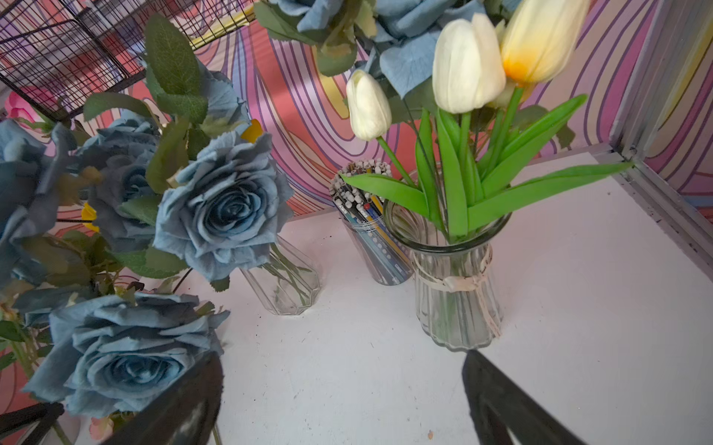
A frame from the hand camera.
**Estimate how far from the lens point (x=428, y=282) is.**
247 mm

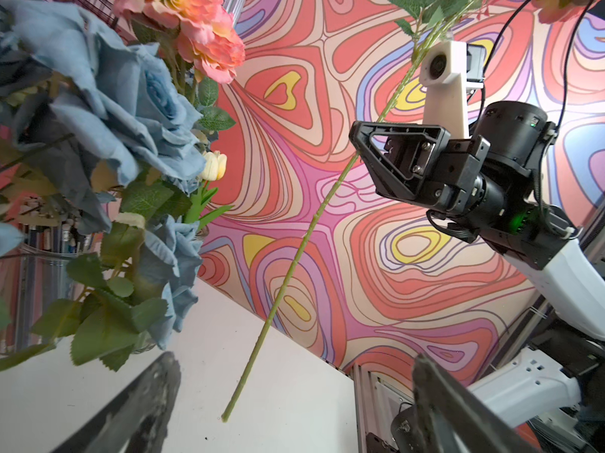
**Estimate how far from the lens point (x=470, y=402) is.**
71 mm

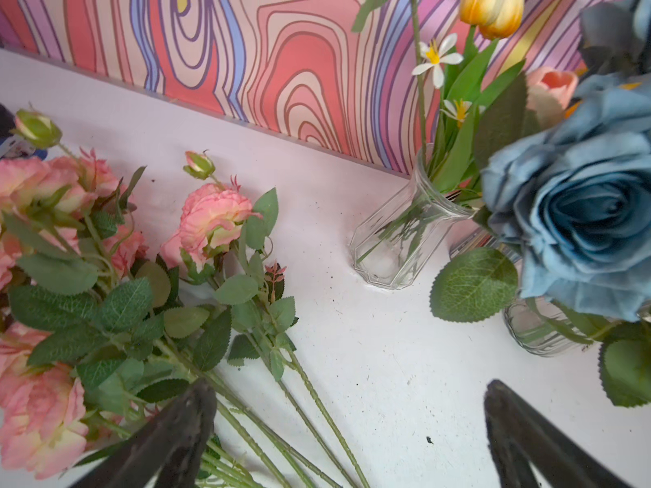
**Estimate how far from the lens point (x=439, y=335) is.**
389 mm

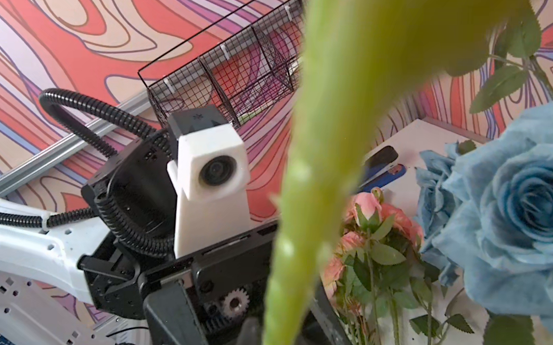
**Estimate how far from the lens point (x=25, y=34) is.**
589 mm

